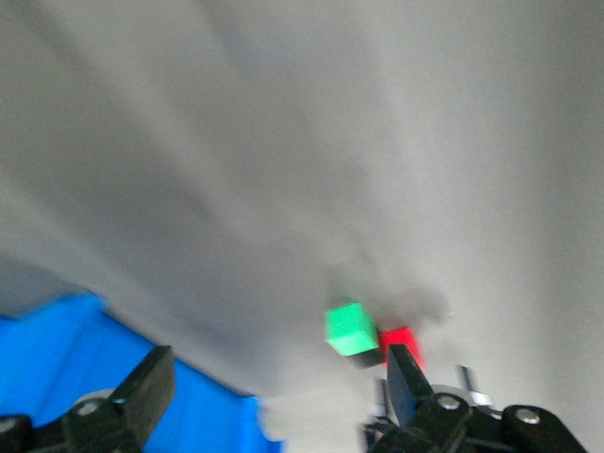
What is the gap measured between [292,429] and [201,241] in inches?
17.70

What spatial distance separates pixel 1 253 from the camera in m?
0.322

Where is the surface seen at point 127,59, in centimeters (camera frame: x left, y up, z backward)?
(10.4, 10.0, -21.3)

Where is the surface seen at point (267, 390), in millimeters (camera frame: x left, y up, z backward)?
(52, -224, -510)

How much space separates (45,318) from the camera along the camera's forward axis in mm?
340

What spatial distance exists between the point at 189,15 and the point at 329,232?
7.14 inches

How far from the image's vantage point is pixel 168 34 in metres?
0.204

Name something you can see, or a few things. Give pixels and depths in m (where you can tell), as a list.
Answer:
- green cube (351, 327): 0.351 m
- red cube (400, 342)

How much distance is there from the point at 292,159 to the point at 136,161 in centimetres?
11.1

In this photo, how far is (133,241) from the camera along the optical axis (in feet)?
1.025

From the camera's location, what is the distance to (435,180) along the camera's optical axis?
27.1cm

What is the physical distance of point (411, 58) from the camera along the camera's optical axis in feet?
0.698

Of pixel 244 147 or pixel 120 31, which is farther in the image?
pixel 244 147

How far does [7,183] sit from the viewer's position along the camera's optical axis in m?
0.272

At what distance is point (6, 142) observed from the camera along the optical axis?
0.249 m

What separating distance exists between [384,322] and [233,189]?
8.90 inches

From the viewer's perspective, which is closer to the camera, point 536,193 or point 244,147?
point 244,147
